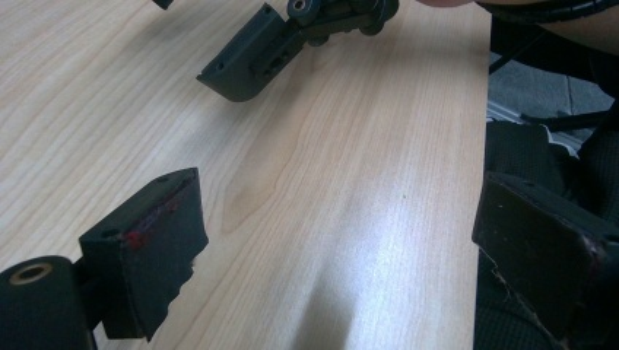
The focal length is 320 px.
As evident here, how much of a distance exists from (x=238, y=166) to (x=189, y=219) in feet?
0.288

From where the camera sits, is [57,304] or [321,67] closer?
[57,304]

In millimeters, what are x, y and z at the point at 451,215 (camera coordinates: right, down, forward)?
(82, 23, 181)

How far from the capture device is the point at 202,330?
0.129 meters

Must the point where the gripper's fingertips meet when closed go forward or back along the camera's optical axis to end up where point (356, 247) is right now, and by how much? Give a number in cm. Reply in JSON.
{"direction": "forward", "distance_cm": 4.7}

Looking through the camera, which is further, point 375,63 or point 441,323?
point 375,63

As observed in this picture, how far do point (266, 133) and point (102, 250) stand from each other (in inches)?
5.23

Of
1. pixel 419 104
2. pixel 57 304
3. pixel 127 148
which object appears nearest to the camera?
pixel 57 304

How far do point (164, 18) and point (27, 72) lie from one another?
8.9 centimetres

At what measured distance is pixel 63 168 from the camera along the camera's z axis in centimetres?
15.3

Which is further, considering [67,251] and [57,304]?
[67,251]

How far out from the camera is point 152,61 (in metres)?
0.198

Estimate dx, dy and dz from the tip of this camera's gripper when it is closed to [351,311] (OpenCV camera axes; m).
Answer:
(0.009, 0.054, 0.030)

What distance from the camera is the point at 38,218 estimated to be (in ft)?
0.456

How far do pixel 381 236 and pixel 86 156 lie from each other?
155 millimetres

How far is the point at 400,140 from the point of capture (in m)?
0.204

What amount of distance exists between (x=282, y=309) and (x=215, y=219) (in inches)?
2.08

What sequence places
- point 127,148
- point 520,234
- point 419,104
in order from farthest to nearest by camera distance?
1. point 419,104
2. point 127,148
3. point 520,234

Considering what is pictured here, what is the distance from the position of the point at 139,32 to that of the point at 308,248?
18.0cm

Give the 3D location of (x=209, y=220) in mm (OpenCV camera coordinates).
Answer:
(-48, 22, 153)

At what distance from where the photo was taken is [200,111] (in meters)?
0.186

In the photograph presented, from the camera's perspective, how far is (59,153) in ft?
0.511

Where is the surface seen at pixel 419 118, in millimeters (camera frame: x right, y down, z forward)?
(76, -39, 218)

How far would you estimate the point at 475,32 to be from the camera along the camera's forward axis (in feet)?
0.943

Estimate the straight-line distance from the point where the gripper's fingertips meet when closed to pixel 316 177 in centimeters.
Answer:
6.5

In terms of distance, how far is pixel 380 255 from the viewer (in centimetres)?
16.0

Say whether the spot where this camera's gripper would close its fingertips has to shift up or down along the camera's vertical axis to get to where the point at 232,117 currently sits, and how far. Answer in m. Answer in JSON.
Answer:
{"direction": "up", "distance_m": 0.042}
